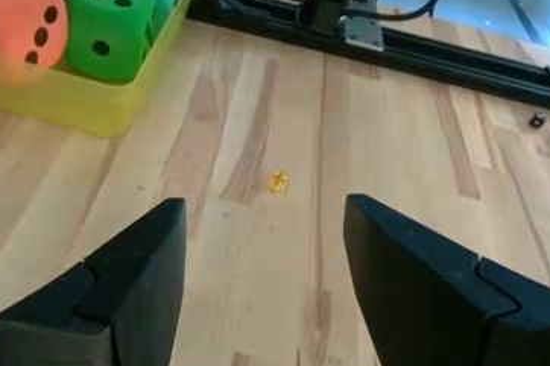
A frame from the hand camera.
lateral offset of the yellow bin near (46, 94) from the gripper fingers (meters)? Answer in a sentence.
In the left-right direction, the yellow bin is displaced from the claw by 0.167 meters to the left.

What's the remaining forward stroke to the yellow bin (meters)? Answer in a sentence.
Ignoring sideways offset, the yellow bin is ahead of the fingertips along the gripper's pointing direction by 0.314 meters.

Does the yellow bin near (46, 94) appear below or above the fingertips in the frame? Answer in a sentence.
The yellow bin near (46, 94) appears above the fingertips in the frame.

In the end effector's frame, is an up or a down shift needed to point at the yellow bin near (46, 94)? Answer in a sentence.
For pointing at the yellow bin near (46, 94), the required vertical shift in gripper coordinates is down.

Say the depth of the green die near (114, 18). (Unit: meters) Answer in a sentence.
The green die near (114, 18) lies at roughly 0.444 meters from the camera.

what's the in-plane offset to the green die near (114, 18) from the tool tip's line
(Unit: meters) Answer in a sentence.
Centering the claw on the green die near (114, 18) means moving it 0.113 meters to the left and 0.003 meters up.

